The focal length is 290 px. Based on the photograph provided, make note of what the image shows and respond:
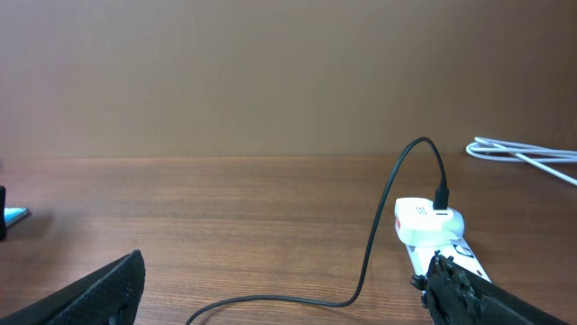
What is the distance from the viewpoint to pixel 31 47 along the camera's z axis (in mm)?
594

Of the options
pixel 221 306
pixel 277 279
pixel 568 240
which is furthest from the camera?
pixel 568 240

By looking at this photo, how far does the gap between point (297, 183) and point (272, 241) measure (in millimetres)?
155

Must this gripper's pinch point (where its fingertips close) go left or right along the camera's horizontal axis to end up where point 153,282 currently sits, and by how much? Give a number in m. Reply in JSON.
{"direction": "left", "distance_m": 0.152}

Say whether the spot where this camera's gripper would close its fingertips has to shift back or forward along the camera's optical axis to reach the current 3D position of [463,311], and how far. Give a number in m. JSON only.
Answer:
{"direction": "back", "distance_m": 0.018}

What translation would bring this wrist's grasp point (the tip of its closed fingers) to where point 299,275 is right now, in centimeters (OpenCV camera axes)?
(1.6, 9.4, 23.4)

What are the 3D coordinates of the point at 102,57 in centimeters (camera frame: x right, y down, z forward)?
(-37.2, -21.1, 58.7)

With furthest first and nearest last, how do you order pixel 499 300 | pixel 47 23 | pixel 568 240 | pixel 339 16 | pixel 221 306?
1. pixel 47 23
2. pixel 339 16
3. pixel 568 240
4. pixel 221 306
5. pixel 499 300

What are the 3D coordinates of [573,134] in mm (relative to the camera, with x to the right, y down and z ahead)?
(552, -51, 556)

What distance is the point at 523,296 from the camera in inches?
11.28

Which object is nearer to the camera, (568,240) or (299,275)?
(299,275)

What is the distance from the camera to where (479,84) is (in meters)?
0.537

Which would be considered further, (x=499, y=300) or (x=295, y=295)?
(x=295, y=295)

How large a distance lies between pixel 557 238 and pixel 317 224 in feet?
0.966

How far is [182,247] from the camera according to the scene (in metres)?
0.385

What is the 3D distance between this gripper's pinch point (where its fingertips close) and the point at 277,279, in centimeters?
25.2

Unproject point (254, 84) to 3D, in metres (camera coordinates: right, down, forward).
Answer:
(-0.062, -0.153, 0.580)

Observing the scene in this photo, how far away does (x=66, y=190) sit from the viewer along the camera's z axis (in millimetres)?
552

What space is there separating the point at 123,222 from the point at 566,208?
64.5 centimetres

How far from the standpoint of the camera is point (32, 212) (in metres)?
0.486

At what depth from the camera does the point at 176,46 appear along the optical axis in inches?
22.16

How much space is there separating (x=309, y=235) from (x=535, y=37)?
20.13 inches

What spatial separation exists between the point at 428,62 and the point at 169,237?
0.525 m

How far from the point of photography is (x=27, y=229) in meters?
0.443

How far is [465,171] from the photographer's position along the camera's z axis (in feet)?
1.702

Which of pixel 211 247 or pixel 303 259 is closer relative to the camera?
pixel 303 259

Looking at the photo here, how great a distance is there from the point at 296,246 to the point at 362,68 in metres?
0.356
